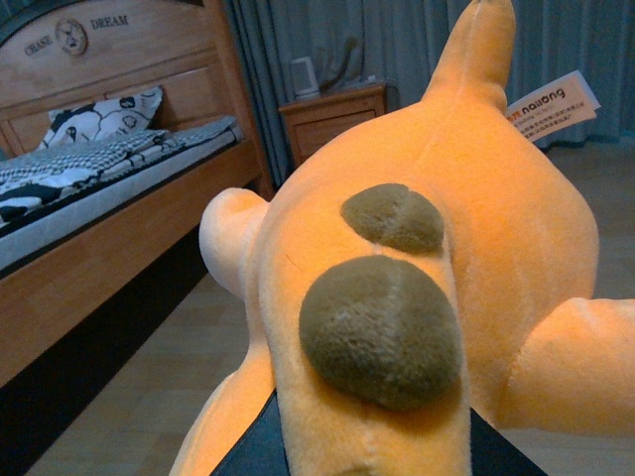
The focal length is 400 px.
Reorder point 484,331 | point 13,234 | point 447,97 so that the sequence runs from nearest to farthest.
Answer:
point 484,331
point 447,97
point 13,234

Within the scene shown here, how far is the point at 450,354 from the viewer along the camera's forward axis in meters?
0.06

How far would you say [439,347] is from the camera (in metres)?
0.06

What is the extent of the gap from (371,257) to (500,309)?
5.7cm

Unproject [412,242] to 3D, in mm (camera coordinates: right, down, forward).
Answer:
(17, 0, 70)

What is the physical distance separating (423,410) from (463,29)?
162 mm

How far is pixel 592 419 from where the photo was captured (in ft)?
0.34

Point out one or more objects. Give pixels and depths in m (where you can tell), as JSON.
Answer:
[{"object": "small paper tag", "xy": [551, 108]}, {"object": "plush toy", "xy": [417, 198], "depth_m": 0.073}]

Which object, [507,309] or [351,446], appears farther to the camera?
[507,309]

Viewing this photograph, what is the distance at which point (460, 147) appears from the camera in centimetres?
12.6

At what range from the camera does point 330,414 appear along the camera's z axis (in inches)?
2.40

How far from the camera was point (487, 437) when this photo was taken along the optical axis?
6.8 centimetres

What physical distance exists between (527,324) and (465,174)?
46mm

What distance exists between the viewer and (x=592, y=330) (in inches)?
4.21

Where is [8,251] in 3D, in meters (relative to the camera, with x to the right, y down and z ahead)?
(-0.627, 0.018, 0.793)

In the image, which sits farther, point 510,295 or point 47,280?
point 47,280

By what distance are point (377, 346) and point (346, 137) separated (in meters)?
0.09

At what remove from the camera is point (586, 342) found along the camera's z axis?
10.5 cm
